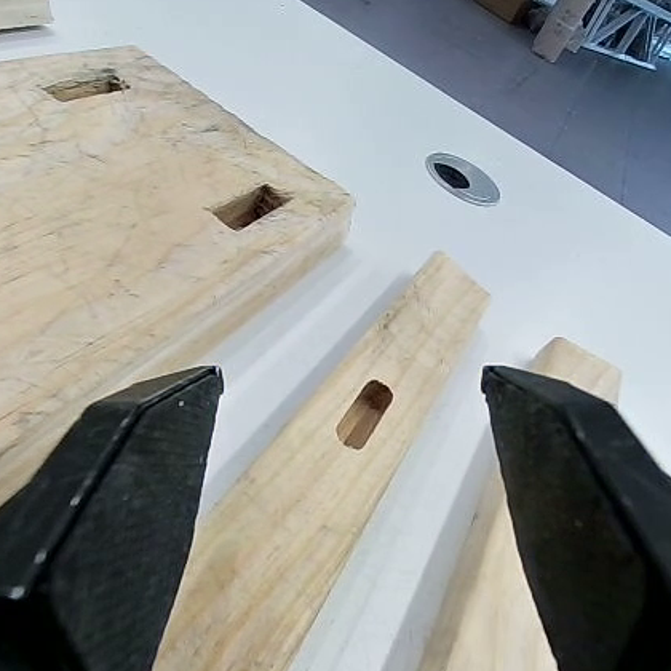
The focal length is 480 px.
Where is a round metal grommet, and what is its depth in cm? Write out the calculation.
Pixel: (456, 176)
Edges: (427, 157), (497, 201)
Size in the image = sqrt((497 - 427)^2 + (201 - 157)^2) = 83 px
Actual size: about 5.7 cm
Distance from the camera = focal length * actual size / size in the image = 480 * 5.7 / 83 = 33.0 cm
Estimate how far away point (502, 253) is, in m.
0.29
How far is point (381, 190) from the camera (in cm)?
28.6
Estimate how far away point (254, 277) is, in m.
0.17
